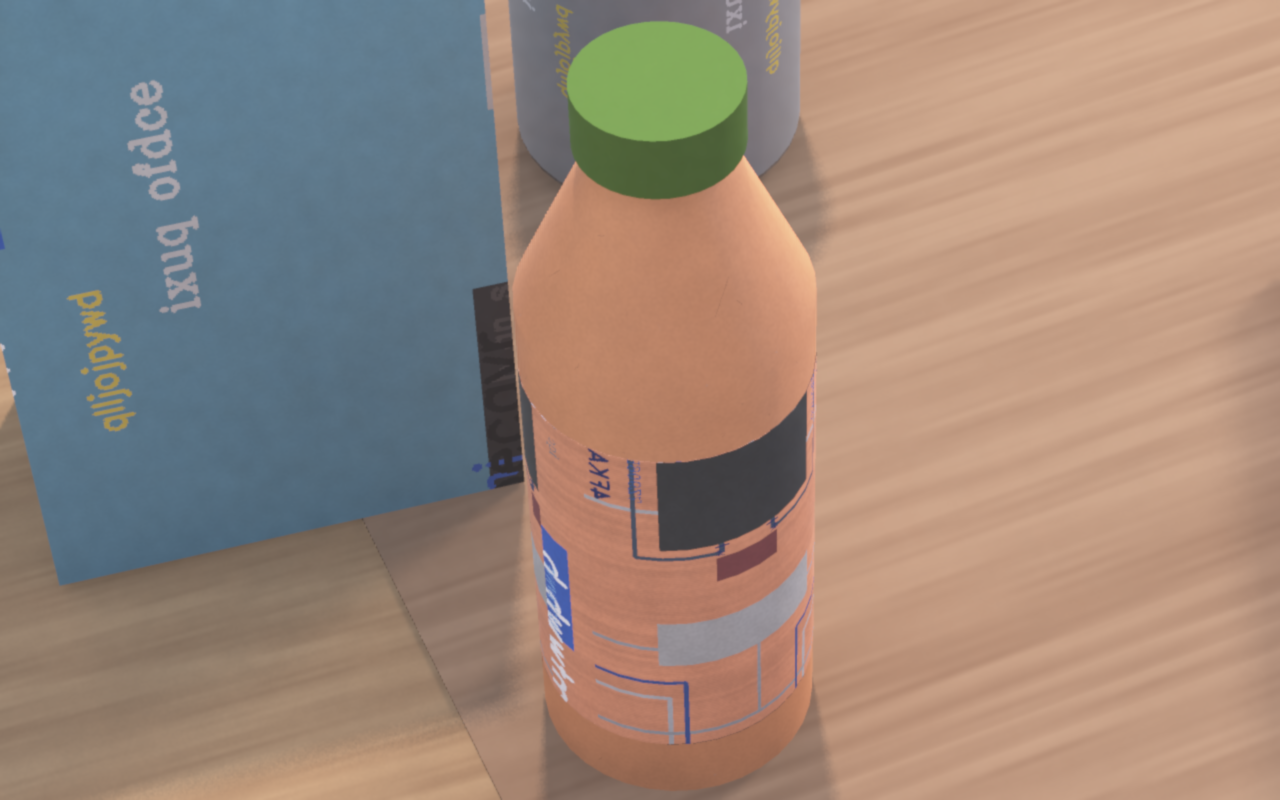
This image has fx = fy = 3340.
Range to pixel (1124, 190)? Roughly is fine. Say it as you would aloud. seven hundred sixty-five millimetres
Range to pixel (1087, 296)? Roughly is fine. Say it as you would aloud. seven hundred forty-two millimetres
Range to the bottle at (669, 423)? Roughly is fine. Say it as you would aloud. five hundred seventy-six millimetres
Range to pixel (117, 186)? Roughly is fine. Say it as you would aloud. six hundred twenty millimetres
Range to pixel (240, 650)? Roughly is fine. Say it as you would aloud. six hundred eighty-one millimetres
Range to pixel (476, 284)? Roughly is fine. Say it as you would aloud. six hundred sixty-three millimetres
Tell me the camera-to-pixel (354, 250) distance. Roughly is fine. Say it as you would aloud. six hundred forty-eight millimetres
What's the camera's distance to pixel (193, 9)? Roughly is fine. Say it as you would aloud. five hundred ninety-five millimetres
